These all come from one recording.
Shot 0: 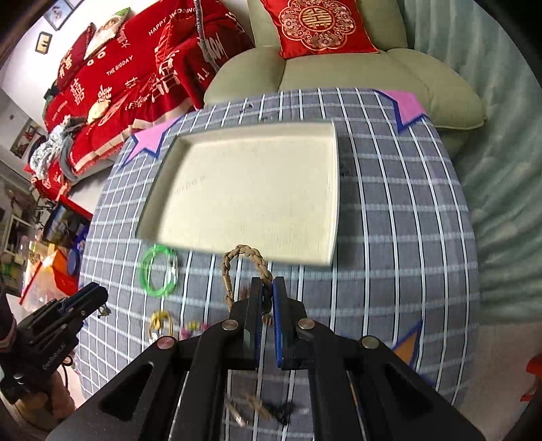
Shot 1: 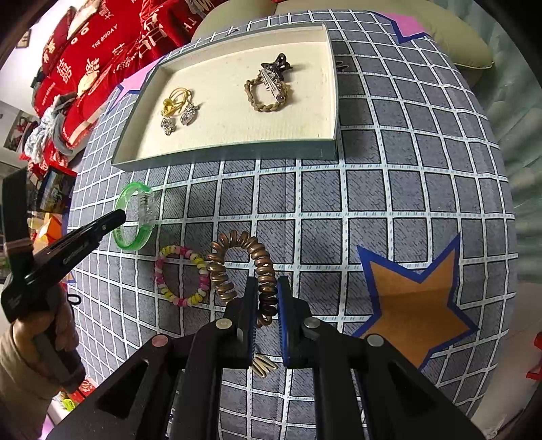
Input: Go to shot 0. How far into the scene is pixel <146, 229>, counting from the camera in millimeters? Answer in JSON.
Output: {"result_mm": 303}
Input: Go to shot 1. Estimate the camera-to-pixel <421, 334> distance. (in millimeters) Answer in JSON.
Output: {"result_mm": 127}
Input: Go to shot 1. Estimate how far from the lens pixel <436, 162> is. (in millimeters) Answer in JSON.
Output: {"result_mm": 141}
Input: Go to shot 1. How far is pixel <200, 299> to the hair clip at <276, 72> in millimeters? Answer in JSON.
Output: {"result_mm": 254}
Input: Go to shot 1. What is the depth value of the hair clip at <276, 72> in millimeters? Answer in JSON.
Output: {"result_mm": 185}
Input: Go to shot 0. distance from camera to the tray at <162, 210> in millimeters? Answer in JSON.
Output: {"result_mm": 326}
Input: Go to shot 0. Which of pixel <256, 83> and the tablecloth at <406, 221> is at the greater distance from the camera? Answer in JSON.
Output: {"result": "pixel <256, 83>"}
